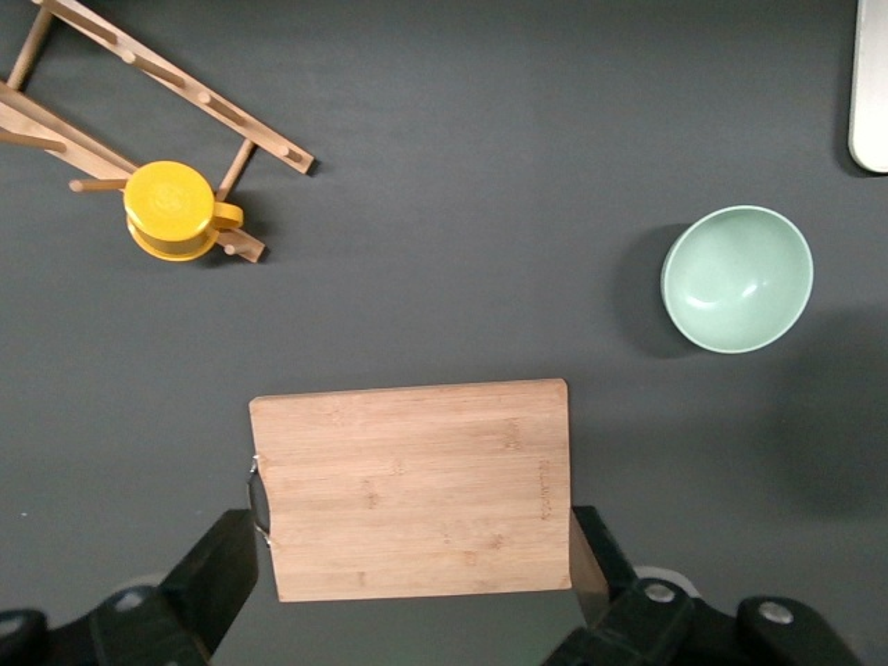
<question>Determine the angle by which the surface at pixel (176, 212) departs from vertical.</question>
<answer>About 63 deg</answer>
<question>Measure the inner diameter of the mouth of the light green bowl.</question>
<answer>About 12.2 cm</answer>
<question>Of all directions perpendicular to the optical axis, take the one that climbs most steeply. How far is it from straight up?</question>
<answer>About 80 deg</answer>
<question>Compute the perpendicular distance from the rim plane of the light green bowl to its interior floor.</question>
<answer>About 4.2 cm</answer>
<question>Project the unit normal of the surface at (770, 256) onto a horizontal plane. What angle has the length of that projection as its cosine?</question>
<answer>About 44 deg</answer>
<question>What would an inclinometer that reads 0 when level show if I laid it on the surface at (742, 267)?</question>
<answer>About 21 deg</answer>
